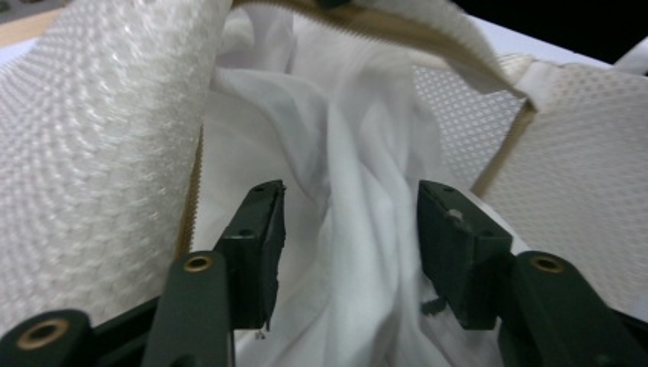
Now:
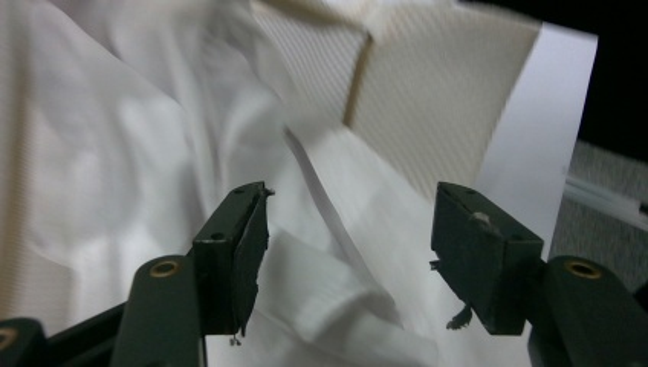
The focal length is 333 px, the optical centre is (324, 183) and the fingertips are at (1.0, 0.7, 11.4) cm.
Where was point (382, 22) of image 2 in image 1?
[545, 84]
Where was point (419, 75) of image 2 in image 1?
[580, 147]
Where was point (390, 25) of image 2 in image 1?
[556, 89]
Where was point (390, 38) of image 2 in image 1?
[554, 105]
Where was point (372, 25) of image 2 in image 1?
[532, 89]
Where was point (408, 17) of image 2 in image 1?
[583, 82]
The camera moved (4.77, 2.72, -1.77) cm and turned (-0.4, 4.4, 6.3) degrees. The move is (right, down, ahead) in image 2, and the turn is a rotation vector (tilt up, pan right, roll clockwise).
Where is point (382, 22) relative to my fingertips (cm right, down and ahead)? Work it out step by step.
Match in image 1: (545, 84)
Lens distortion: small
Corrected for the turn = (545, 84) rotated by (0.4, -4.4, -6.3) degrees = (499, 65)
Parallax in x = 499 − 382 = 117 px
Pixels from centre = 499 − 324 = 175 px
Depth = (focal length × move right − pixels from centre × move ahead) / parallax = (333 × 4.77 − 175 × (-1.77)) / 117 = (1588.41 − (-309.75)) / 117 = 1898.16 / 117 = 16.2 cm
Right of the camera = (x − centre x) × depth / focal length = (382 − 324) × 16.2 / 333 = 2.8 cm
Down from the camera = (y − centre y) × depth / focal length = (22 − 183) × 16.2 / 333 = -7.8 cm
From the fingertips = (right, down, depth) − fingertips = (2.8, -7.8, 16.2) − (1.0, 0.7, 11.4) = (1.8, -8.5, 4.8) cm
Between the fingers? no
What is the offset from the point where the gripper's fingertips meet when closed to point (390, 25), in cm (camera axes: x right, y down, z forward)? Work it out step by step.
Match in image 1: (556, 89)
Lens distortion: small
Corrected for the turn = (556, 89) rotated by (0.4, -4.4, -6.3) degrees = (509, 69)
Parallax in x = 509 − 390 = 119 px
Pixels from centre = 509 − 324 = 185 px
Depth = (focal length × move right − pixels from centre × move ahead) / parallax = (333 × 4.77 − 185 × (-1.77)) / 119 = (1588.41 − (-327.45)) / 119 = 1915.86 / 119 = 16.1 cm
Right of the camera = (x − centre x) × depth / focal length = (390 − 324) × 16.1 / 333 = 3.2 cm
Down from the camera = (y − centre y) × depth / focal length = (25 − 183) × 16.1 / 333 = -7.6 cm
From the fingertips = (right, down, depth) − fingertips = (3.2, -7.6, 16.1) − (1.0, 0.7, 11.4) = (2.2, -8.3, 4.7) cm
Between the fingers? no
